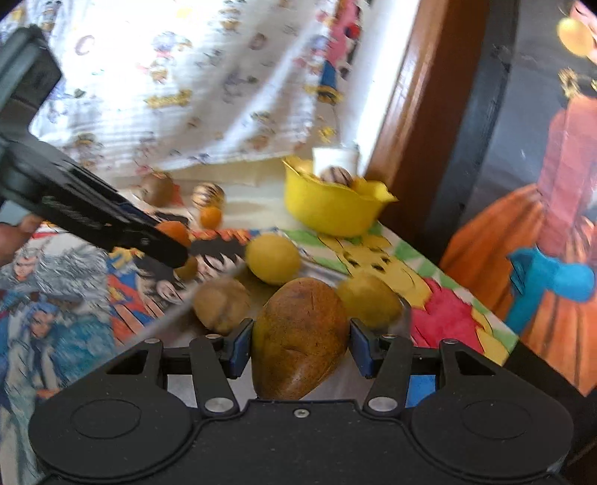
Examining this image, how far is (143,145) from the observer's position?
35.4 cm

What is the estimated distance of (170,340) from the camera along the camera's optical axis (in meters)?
0.20

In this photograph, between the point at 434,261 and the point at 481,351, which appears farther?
the point at 434,261

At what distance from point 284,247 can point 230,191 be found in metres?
0.28

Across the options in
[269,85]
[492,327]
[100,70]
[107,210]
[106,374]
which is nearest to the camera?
[106,374]

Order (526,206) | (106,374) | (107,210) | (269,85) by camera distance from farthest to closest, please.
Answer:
1. (526,206)
2. (269,85)
3. (107,210)
4. (106,374)

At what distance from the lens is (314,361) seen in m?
0.12

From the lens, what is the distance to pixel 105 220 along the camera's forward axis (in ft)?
0.38

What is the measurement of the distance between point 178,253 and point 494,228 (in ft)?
2.23

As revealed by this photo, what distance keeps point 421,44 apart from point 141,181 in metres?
0.62

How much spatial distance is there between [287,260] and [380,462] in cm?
26.1

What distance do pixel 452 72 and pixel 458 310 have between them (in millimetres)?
538

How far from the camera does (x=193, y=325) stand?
222 mm

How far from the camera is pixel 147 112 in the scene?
0.33 meters

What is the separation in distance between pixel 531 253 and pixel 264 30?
2.371 ft

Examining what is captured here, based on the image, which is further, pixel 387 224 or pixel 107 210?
pixel 387 224

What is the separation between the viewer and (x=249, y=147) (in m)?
0.47

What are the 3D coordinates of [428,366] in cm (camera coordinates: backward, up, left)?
(-8.2, -3.6, -4.3)

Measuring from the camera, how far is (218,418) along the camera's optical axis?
5.0cm

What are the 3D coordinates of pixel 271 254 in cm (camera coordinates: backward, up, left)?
(-29.2, 0.4, 3.1)

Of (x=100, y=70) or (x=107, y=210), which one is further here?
(x=100, y=70)

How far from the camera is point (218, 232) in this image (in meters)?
0.39

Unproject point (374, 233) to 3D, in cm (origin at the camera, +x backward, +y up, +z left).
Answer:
(-54.8, 4.9, -14.7)
